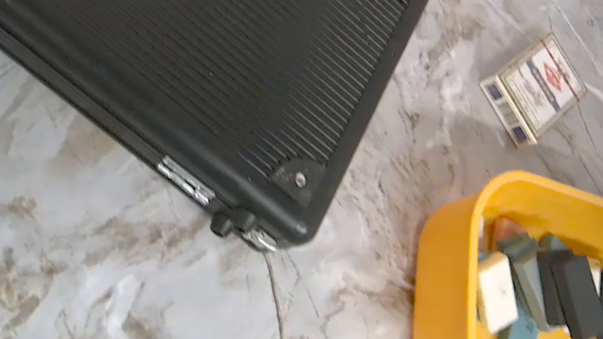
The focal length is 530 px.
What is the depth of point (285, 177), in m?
0.269
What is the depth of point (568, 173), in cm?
44.3
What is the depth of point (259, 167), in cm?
26.8
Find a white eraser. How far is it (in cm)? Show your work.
Position in the image: (494, 274)
Opposite edges: (491, 258), (502, 329)
Span in pixels = √((502 − 491)² + (329 − 258)²) = 72 px
True span ≈ 4.8 cm
Depth = focal length × true span ÷ span in pixels = 530 × 4.8 ÷ 72 = 35.3 cm
